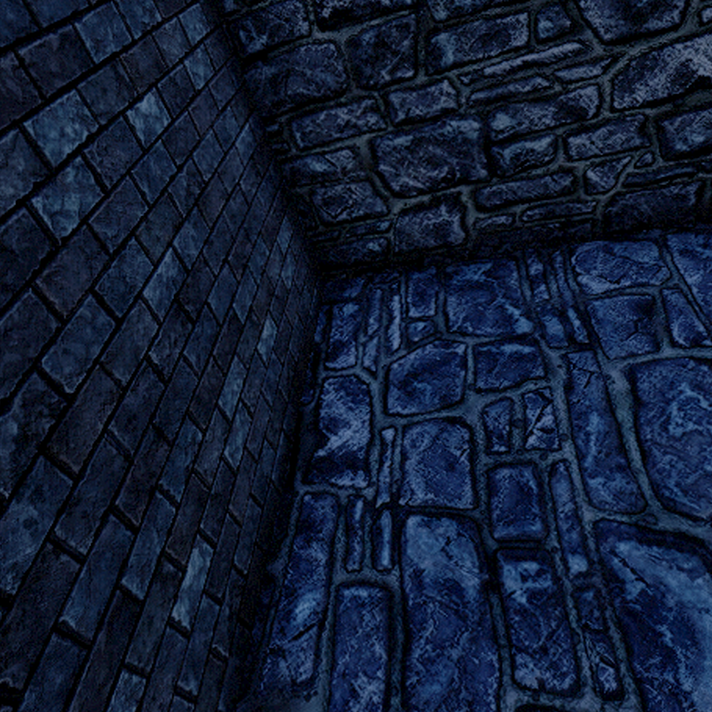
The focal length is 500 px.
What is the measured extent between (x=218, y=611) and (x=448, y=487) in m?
1.37

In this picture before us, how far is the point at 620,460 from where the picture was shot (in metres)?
2.83

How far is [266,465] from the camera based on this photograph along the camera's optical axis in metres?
3.06

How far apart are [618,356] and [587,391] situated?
353 mm

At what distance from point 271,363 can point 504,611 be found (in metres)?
1.86

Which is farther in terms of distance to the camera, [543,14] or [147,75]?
[543,14]

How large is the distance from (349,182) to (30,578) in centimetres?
327

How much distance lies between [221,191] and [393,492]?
2035 mm

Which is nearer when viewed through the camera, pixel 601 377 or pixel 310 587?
pixel 310 587

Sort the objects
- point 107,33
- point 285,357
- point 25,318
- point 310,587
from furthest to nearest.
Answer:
point 285,357 > point 310,587 > point 107,33 > point 25,318

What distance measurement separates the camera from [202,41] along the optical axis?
9.12ft

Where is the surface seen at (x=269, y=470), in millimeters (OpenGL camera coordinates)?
(-533, -684, -3100)

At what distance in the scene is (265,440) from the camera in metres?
3.08

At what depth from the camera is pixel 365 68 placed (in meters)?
3.24

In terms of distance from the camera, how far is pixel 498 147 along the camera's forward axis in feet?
11.8

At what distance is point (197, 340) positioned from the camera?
96.5 inches

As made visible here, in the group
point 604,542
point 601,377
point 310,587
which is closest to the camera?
point 604,542

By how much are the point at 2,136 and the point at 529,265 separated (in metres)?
3.61

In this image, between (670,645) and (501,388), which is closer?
(670,645)

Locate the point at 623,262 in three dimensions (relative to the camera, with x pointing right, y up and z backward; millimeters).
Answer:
(1990, 718, -3819)

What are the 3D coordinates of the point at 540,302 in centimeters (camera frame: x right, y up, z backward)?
(135, 41, -376)

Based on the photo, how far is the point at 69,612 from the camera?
5.26 ft

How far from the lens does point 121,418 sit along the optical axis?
6.20 ft
